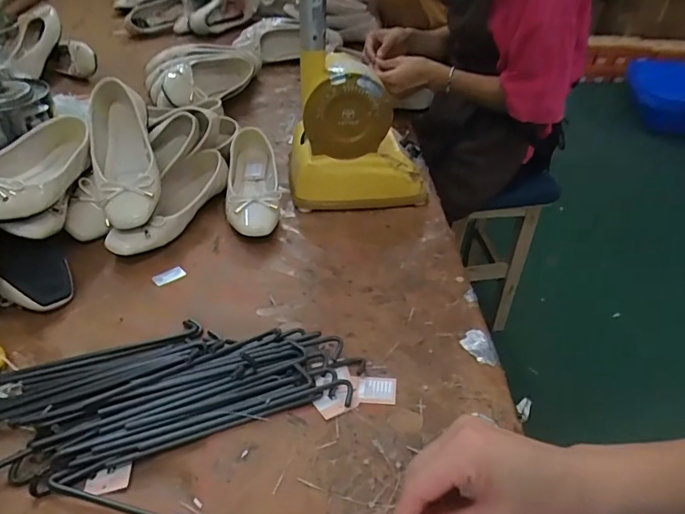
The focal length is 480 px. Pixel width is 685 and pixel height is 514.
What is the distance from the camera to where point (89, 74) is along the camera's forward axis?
109.1 cm

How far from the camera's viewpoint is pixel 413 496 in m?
0.293

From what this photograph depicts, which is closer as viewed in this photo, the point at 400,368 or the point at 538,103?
the point at 400,368

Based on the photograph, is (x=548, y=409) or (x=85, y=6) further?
(x=548, y=409)

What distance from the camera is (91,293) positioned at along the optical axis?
0.611 m

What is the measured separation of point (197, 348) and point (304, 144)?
14.50 inches

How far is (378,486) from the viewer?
1.386 feet

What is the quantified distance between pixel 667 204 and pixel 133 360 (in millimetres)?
1974

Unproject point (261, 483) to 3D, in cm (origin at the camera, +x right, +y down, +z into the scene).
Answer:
(-7.1, 19.9, 42.3)

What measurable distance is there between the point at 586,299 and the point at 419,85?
1232 mm

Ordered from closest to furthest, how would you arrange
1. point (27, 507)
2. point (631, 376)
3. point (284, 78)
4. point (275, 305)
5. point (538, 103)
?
point (27, 507) < point (275, 305) < point (538, 103) < point (284, 78) < point (631, 376)

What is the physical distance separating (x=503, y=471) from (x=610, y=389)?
179.8 centimetres

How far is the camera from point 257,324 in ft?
1.928

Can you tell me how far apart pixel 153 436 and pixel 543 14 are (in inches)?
30.77

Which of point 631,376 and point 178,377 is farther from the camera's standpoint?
point 631,376

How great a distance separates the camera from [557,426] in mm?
1832

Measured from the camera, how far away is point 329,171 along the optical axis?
0.722 m

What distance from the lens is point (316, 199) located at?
2.446 feet

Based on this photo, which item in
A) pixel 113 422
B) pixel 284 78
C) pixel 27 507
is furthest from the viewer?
pixel 284 78

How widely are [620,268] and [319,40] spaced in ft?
5.354

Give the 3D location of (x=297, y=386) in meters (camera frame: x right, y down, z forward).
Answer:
(-0.046, 0.132, 0.490)

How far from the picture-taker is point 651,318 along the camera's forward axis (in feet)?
5.802

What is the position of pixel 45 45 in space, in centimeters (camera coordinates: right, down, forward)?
(-67.1, -47.8, 107.9)
